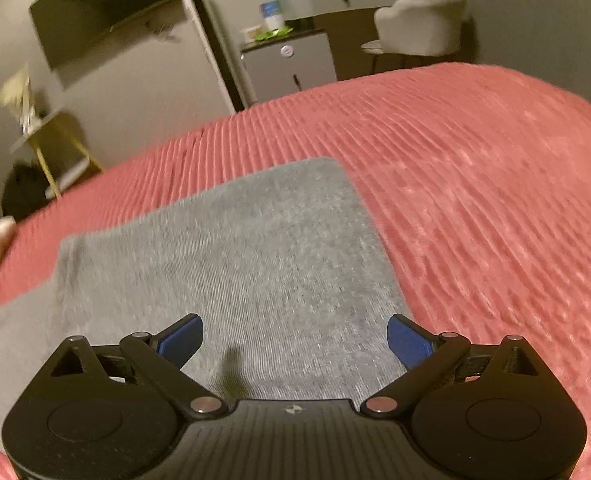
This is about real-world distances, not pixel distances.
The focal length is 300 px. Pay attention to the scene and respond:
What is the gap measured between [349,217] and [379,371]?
13.0cm

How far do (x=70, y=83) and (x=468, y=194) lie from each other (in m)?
2.126

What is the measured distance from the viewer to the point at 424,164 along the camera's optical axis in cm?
27.6

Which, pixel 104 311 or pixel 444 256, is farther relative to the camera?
pixel 104 311

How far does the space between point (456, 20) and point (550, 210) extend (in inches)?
49.30

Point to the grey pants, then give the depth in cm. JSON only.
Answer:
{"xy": [230, 255], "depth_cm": 24.8}

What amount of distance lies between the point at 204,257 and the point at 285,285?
0.271 feet

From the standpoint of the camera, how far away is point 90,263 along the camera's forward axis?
9.77 inches

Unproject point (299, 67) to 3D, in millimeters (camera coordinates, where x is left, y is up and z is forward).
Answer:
(-20, 794, 1210)

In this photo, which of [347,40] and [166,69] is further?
[166,69]

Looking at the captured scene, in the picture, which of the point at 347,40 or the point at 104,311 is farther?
the point at 347,40

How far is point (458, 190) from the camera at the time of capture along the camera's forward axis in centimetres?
24.1

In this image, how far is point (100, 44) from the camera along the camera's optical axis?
1.200 m

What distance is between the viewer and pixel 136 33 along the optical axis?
1240 millimetres

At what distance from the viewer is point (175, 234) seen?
27.2cm

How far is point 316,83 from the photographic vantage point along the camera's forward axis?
1.271 meters

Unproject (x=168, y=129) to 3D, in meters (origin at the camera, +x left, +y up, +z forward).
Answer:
(0.814, 0.712, 1.691)

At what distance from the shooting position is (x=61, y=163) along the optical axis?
154.4 cm
